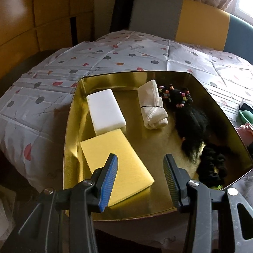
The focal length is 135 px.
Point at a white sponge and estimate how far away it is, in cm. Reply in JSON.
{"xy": [106, 111], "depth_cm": 24.5}
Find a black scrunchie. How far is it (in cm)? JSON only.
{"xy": [211, 165], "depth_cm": 18.7}
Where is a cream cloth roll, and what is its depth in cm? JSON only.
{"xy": [153, 108], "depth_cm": 24.8}
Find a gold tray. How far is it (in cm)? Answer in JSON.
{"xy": [73, 121], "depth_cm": 21.1}
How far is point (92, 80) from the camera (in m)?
0.286
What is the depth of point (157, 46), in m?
0.575
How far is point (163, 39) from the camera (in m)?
0.706
